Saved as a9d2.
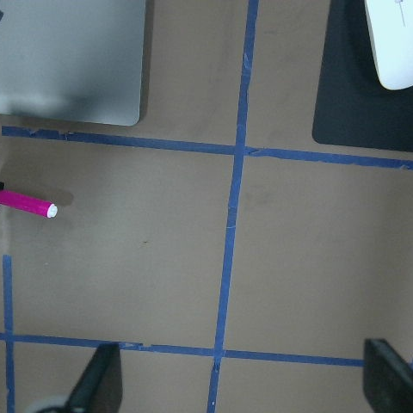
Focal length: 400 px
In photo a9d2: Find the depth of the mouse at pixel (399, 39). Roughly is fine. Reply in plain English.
The camera is separated from the mouse at pixel (399, 39) by 0.38 metres.
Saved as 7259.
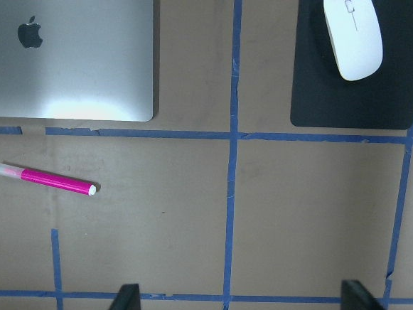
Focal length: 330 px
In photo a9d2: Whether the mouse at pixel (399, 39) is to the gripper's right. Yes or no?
Yes.
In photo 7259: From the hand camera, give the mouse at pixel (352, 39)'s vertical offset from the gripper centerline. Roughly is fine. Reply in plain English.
To line the gripper up with the mouse at pixel (352, 39) in its own frame, it must move 0.19 metres up.
